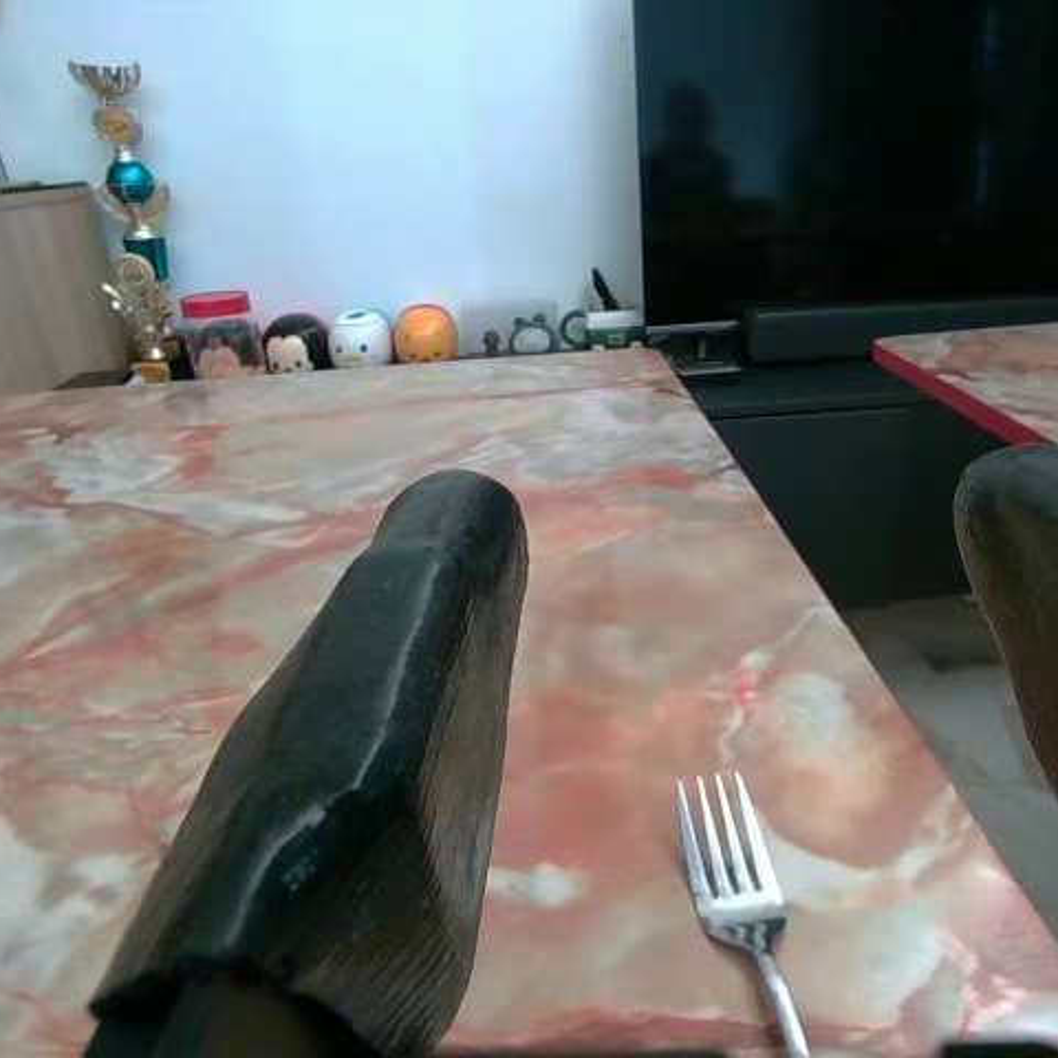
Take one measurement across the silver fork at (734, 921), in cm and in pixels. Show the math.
Actual size ≈ 2.5 cm
Endpoints: (704, 932), (786, 905)
Size in pixels = √((786 − 704)² + (932 − 905)²) = 86 px
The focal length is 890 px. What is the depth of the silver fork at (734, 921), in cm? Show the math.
Distance = focal length × actual size / size in pixels = 890 × 2.5 / 86 = 25.9 cm
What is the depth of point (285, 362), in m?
1.430
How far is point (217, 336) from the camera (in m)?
1.324
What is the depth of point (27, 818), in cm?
29.9
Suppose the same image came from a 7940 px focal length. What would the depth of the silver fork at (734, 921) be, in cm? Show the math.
Distance = focal length × actual size / size in pixels = 7940 × 2.5 / 86 = 230.8 cm
